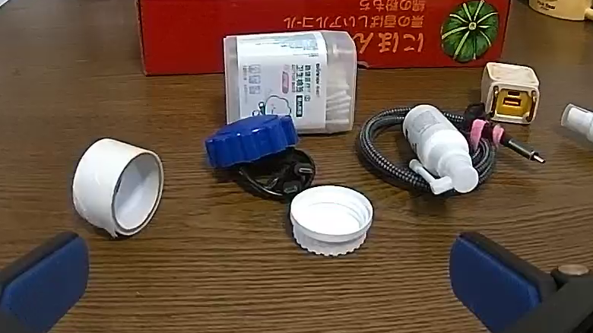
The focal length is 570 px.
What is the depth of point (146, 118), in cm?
40.7
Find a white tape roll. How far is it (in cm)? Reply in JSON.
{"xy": [116, 187], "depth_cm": 26.3}
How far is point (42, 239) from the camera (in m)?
0.277
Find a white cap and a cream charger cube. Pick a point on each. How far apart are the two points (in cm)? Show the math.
White cap: at (331, 219), depth ≈ 27.4 cm
Cream charger cube: at (510, 92), depth ≈ 39.8 cm
Gap across the image ≈ 16.2 cm
Depth gap = 39.8 - 27.4 = 12.4 cm
Distance = √(gap across the image² + depth gap²) = √(16.2² + 12.4²) = 20.4 cm
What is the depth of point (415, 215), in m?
0.302
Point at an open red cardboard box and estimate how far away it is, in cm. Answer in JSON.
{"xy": [210, 14], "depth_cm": 45.8}
